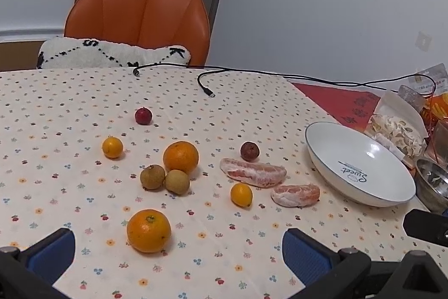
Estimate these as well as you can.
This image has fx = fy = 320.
(1) How much jaw opening does the large orange require?
Solution: 3.9 cm
(2) Distance from camera: which is greater, the dotted tablecloth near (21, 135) or the orange chair?
Solution: the orange chair
(3) how far is the dotted tablecloth from the orange chair near (137, 15) in real life
Solution: 77.1 cm
(4) How far does the camera sit from the large orange?
Solution: 26.1 cm
